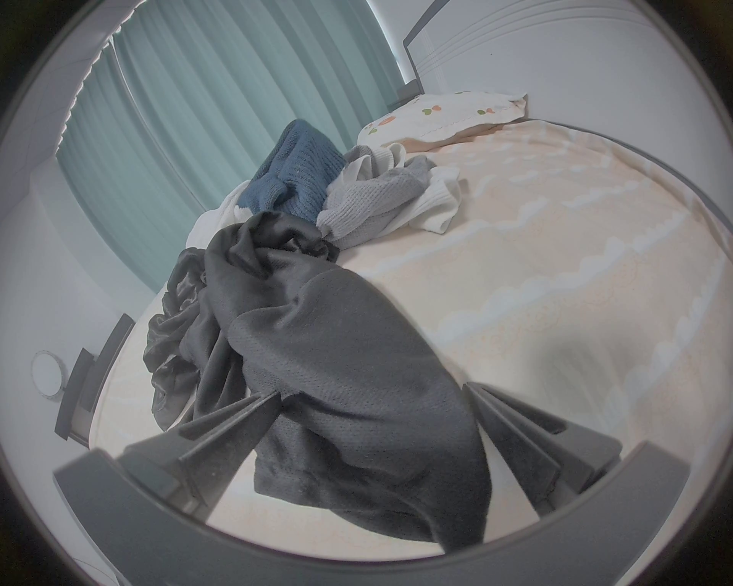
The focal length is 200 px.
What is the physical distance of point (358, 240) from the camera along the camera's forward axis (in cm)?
19.7

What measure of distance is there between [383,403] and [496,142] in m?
0.49

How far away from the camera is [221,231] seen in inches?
5.57

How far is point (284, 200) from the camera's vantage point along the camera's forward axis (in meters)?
0.17

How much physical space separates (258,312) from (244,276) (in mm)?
39

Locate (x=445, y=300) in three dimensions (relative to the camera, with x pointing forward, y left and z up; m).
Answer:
(0.120, -0.051, -0.004)

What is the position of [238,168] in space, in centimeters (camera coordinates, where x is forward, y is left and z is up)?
(112.0, 91.7, 90.0)

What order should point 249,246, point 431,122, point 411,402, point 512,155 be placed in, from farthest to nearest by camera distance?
point 431,122
point 512,155
point 249,246
point 411,402

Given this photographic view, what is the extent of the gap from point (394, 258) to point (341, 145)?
1.37 m

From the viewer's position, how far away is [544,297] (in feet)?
0.30

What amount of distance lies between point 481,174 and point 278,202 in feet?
0.82

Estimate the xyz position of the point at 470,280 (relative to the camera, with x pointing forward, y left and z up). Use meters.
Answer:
(0.121, -0.069, 0.009)

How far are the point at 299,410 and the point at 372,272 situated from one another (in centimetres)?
11.9

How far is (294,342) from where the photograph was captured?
3.57 inches

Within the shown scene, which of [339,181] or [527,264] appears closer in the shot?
[527,264]

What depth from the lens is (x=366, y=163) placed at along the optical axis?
0.696ft

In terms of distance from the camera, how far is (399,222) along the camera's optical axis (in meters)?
0.17

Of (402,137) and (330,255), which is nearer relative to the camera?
(330,255)

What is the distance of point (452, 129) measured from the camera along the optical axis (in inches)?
13.06

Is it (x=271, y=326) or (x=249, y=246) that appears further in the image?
(x=249, y=246)

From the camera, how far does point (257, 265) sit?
14.0 cm

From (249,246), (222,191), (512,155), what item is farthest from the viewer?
(222,191)

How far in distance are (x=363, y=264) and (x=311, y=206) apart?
2.91 inches
